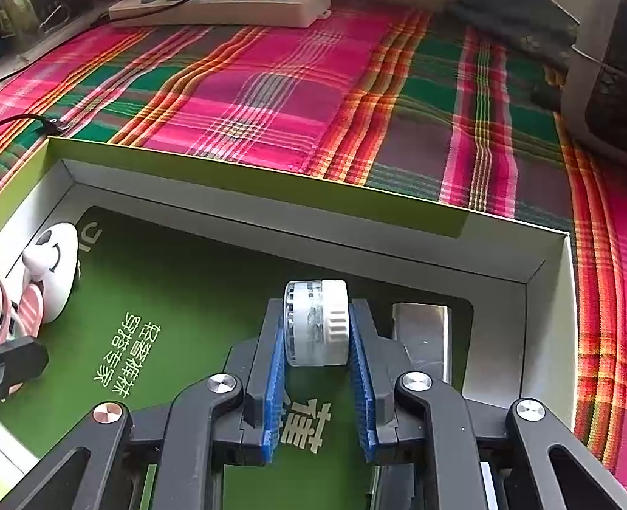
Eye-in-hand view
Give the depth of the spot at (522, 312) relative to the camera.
approx. 12.8 centimeters
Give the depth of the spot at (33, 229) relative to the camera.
approx. 15.8 centimeters
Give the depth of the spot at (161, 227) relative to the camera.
approx. 16.0 centimeters
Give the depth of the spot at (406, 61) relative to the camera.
approx. 24.5 centimeters
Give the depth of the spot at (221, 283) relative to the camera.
approx. 14.4 centimeters
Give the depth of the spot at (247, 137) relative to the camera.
approx. 19.7 centimeters
